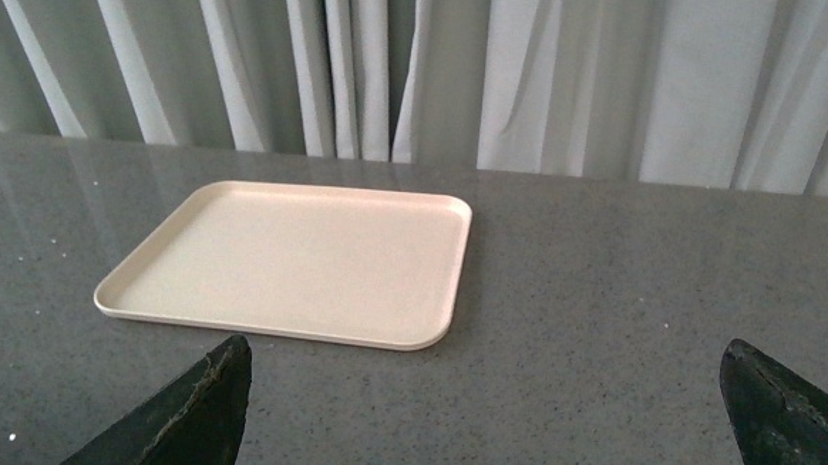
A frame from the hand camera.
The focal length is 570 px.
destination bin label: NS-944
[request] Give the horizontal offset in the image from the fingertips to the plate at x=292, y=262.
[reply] 14.6 cm to the left
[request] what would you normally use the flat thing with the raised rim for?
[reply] holding or carrying small items
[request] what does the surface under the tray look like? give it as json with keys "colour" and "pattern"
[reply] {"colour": "dark grey", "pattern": "speckled"}
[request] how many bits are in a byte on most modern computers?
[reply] eight
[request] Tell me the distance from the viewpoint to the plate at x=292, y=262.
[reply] 52.6 cm
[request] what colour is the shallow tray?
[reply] pale peach or cream
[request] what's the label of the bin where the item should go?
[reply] NS-944
